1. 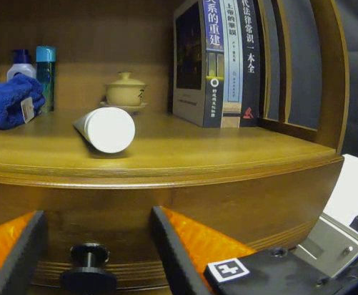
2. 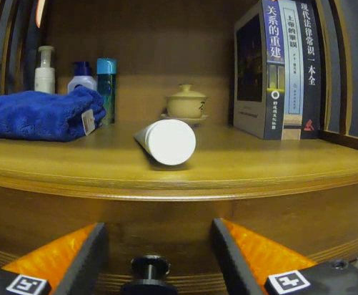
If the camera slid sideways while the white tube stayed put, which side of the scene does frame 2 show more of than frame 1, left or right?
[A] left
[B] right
[A]
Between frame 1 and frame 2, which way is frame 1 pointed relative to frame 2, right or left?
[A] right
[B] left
[A]
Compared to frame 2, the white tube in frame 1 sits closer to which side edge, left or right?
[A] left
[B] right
[A]
